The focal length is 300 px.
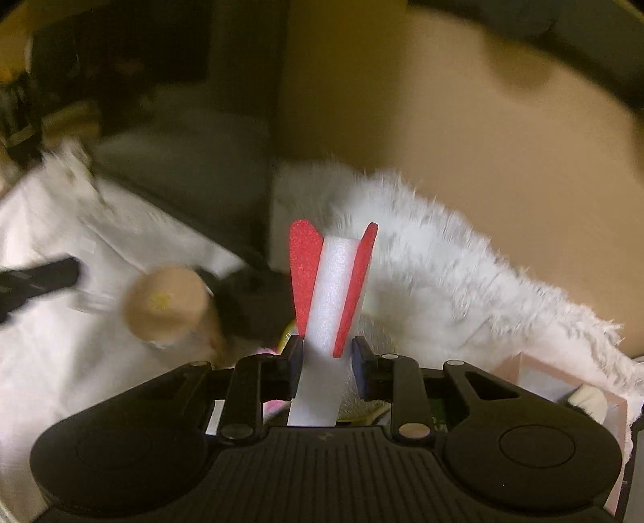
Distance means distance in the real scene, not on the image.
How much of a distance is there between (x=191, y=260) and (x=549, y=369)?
0.417 m

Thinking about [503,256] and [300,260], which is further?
[503,256]

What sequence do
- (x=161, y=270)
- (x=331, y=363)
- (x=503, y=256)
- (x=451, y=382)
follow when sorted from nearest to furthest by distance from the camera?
1. (x=451, y=382)
2. (x=331, y=363)
3. (x=161, y=270)
4. (x=503, y=256)

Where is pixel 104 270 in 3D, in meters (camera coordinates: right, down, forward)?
(-0.247, 0.011, 0.277)

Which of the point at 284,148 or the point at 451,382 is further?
the point at 284,148

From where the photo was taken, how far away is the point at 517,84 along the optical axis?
0.174 m

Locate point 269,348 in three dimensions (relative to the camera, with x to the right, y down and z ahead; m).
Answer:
(-0.050, 0.082, 0.274)

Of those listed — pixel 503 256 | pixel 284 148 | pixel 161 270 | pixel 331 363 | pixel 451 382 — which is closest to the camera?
pixel 451 382

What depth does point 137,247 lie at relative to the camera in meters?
0.300

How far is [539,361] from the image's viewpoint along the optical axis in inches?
9.42

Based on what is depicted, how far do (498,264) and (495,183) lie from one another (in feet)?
0.257

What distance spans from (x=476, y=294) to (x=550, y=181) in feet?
0.442

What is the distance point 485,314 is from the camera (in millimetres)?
278

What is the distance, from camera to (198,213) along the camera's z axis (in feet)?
0.874

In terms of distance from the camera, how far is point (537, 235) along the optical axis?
0.248 meters

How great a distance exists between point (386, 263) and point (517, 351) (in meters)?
0.171

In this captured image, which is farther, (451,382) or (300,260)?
(300,260)

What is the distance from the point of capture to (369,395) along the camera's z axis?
0.088 meters

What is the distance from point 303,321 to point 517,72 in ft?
0.800

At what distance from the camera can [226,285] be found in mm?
268

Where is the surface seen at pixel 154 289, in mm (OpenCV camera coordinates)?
(-132, 22, 212)

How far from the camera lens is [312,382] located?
0.117 meters

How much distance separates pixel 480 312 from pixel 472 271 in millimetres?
50
